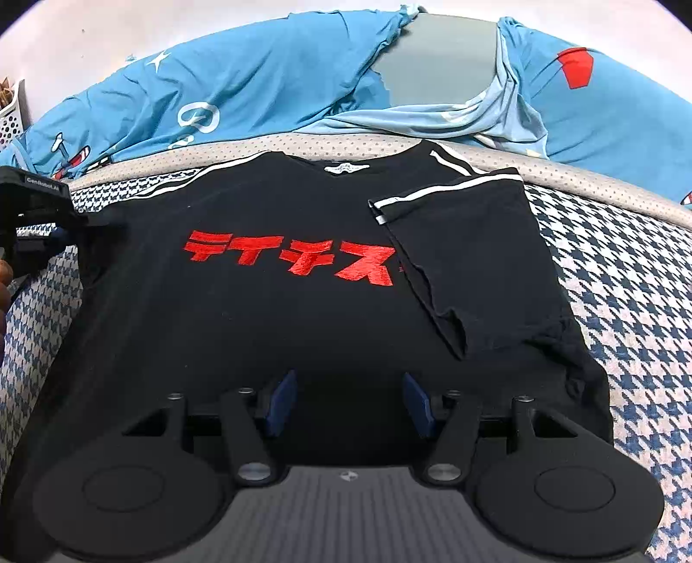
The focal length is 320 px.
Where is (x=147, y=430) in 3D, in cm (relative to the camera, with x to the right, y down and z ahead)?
(-5.4, 3.5, 7.0)

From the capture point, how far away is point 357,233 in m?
0.24

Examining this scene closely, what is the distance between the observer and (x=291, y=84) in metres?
0.31

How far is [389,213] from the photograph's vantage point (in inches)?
9.25

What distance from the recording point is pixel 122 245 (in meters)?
0.26

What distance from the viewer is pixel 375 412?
163 millimetres

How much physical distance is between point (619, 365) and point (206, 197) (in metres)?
0.38

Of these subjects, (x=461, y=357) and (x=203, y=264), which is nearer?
(x=461, y=357)

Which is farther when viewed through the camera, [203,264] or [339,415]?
[203,264]

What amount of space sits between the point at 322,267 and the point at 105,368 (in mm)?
180

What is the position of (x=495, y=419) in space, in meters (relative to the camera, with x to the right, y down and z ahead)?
(0.042, 0.034, 0.081)

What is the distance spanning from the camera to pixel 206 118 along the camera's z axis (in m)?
0.35

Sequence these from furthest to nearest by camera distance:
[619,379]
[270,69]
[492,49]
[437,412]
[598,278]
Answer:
[270,69]
[492,49]
[598,278]
[619,379]
[437,412]

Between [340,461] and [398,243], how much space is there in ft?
0.49

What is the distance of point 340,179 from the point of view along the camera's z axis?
274mm

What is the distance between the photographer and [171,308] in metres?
0.21

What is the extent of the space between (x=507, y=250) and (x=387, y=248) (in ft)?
0.29
